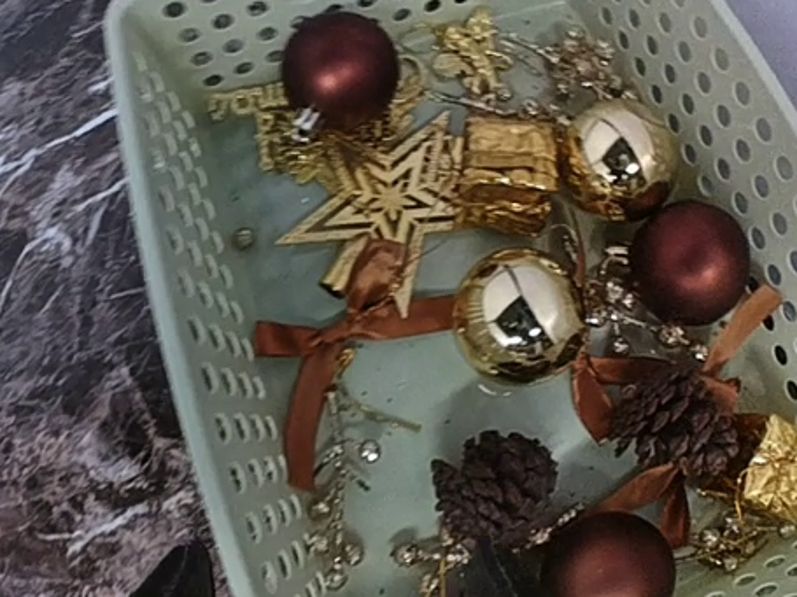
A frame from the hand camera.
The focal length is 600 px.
When handing tools across in bottom-to-top image order, which of the maroon bauble at [691, 256] or the red bauble at [340, 69] passes over last?
the red bauble
If a scanner read this picture from top to bottom, which of the gold bauble at [519, 305] or the red bauble at [340, 69] would get scanned last?
the gold bauble
After a vertical flip (top swapped with bottom), which half of the image would the maroon bauble at [691, 256] be in, left or right?
right
Dragging the mouse pointer from the maroon bauble at [691, 256] to the red bauble at [340, 69] in this image, which way would it move, left or right?
left
Poking the gold bauble at [519, 305] so it drifts toward the red bauble at [340, 69]: right or left side, as the camera sees it?
right
